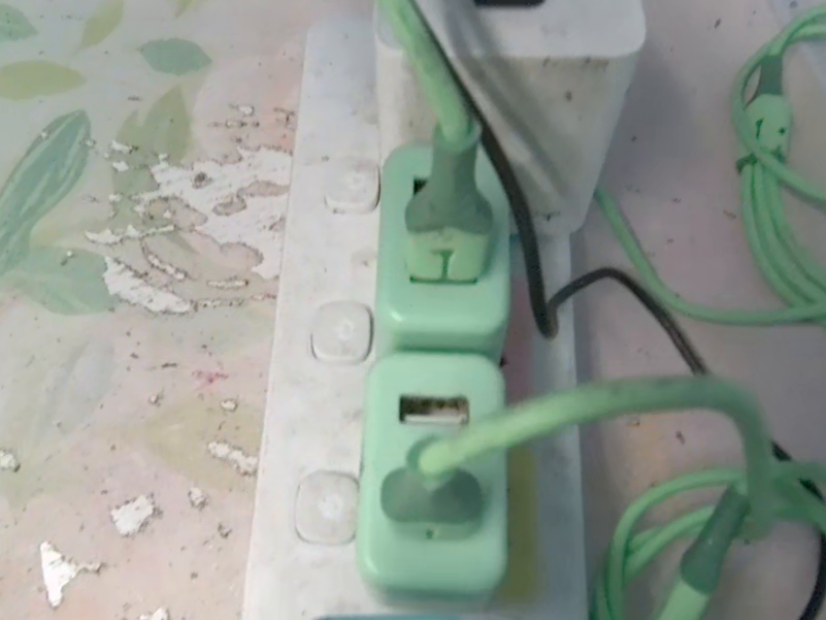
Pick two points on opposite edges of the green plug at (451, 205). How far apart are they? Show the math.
True size ≈ 1.5 cm
Edges: (407, 205), (490, 205)
Size in the image = 490 - 407 = 83 px
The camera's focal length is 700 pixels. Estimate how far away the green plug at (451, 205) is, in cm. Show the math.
Distance from the camera = focal length · true size / size in the image = 700 · 1.5 / 83 = 12.7 cm
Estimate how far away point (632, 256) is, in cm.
21.8
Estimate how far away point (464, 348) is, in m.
0.132
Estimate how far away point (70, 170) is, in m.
0.238
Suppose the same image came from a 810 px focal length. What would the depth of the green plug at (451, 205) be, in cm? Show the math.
Distance from the camera = focal length · true size / size in the image = 810 · 1.5 / 83 = 14.6 cm
